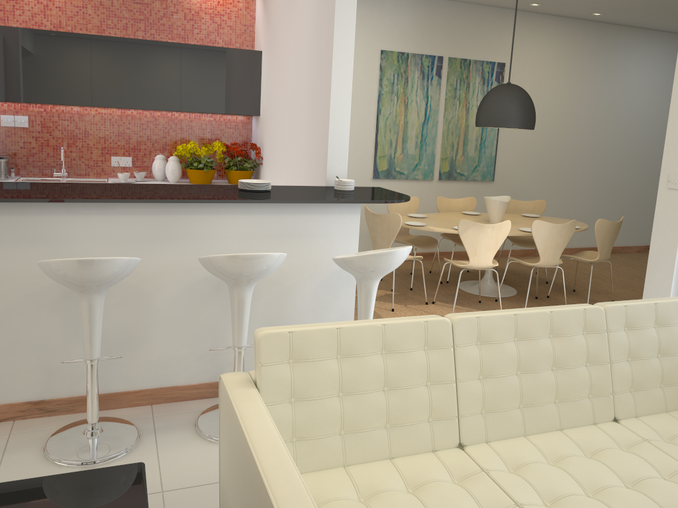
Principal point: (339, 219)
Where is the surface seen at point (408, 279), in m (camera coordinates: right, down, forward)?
(0.77, 0.67, 6.51)

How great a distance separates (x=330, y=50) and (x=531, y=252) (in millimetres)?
5077

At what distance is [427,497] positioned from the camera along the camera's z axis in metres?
1.96

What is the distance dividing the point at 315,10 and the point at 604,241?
3.56m

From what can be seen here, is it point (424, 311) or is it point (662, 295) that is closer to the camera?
point (662, 295)

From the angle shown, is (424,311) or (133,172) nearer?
(424,311)

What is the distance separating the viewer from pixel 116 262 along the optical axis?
8.73 ft

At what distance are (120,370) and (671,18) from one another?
7616mm

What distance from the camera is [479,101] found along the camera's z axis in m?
7.37

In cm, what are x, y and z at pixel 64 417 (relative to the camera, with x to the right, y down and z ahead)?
(-150, 108, 320)

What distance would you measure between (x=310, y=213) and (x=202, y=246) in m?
0.67

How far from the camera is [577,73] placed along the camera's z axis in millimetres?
7844

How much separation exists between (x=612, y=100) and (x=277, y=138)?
5208 mm

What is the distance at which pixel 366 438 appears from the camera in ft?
7.02

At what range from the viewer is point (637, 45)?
26.7 feet

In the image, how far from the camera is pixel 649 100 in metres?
8.37

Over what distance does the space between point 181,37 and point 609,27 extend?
564 cm

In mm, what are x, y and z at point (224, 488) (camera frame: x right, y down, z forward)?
(-404, 947, 2062)

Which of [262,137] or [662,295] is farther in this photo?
[262,137]

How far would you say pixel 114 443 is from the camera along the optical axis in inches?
114

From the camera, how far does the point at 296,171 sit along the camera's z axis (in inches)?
193

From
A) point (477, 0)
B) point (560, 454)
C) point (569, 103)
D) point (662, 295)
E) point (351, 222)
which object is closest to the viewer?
point (560, 454)

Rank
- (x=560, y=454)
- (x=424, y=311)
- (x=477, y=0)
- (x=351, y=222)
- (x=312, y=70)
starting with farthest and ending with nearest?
(x=477, y=0) → (x=424, y=311) → (x=312, y=70) → (x=351, y=222) → (x=560, y=454)
